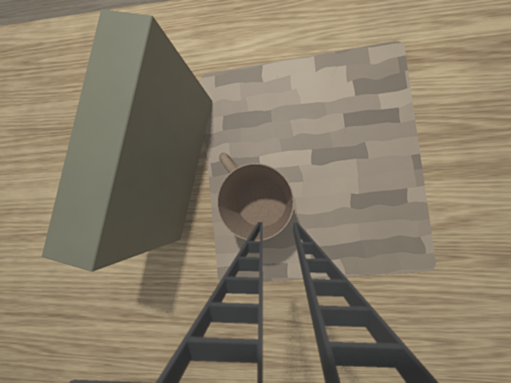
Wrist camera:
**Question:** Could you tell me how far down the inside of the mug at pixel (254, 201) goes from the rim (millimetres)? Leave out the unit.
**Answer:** 72

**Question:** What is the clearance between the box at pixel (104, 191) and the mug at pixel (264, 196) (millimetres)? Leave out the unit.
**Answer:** 42

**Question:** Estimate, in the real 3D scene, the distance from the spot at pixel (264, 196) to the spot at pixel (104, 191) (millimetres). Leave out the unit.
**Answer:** 181

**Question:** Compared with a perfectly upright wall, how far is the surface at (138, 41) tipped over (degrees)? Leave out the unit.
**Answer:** 90

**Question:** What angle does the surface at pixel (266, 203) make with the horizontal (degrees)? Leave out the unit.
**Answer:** 0

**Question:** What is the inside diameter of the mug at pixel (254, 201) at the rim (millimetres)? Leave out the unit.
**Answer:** 76

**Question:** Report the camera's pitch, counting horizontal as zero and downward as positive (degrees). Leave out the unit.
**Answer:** 83

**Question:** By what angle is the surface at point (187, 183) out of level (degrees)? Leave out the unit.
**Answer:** 90

